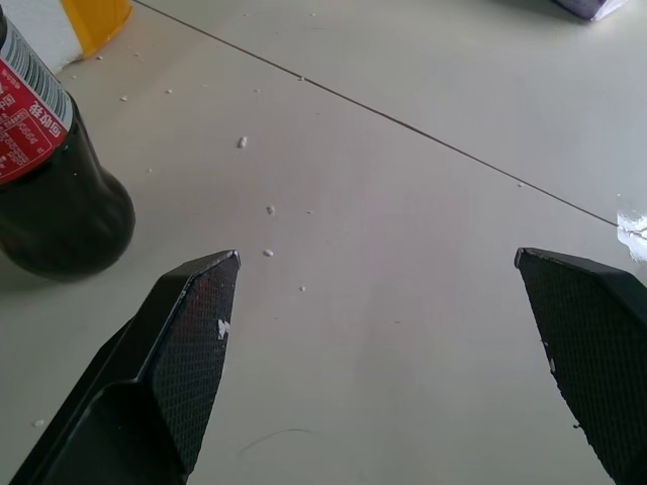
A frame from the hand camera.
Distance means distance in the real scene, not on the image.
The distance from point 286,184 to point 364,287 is 7.2 cm.
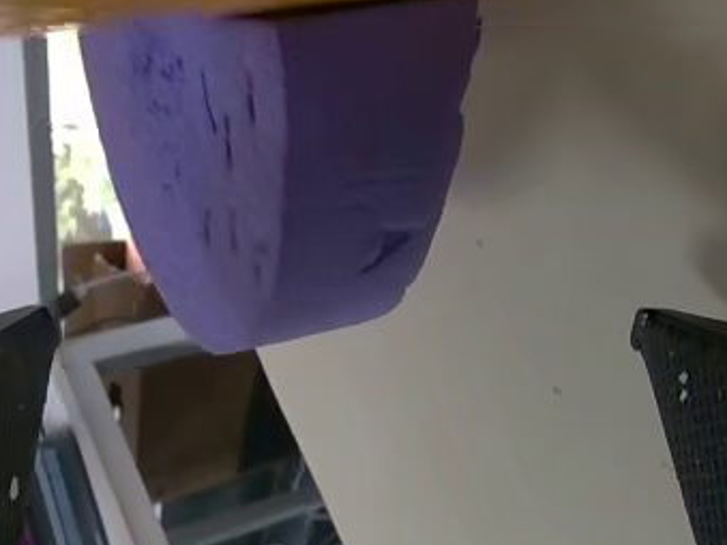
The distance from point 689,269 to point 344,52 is 6.1 cm.
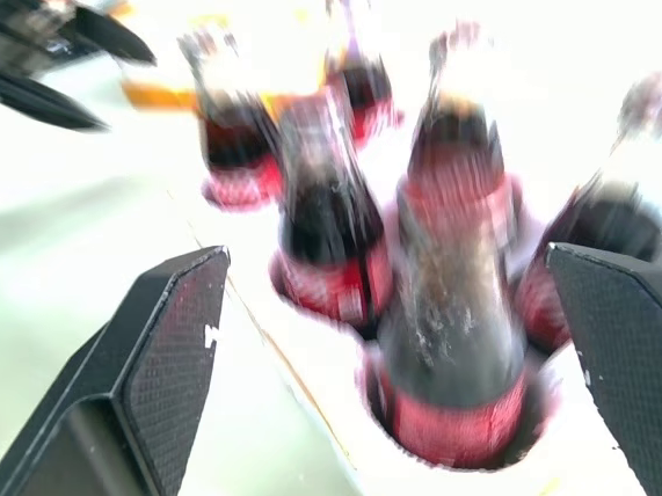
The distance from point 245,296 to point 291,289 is 2.1 cm.
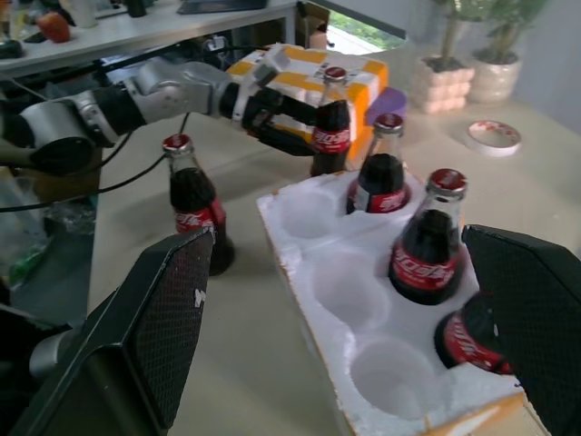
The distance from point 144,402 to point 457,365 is 25.6 cm.
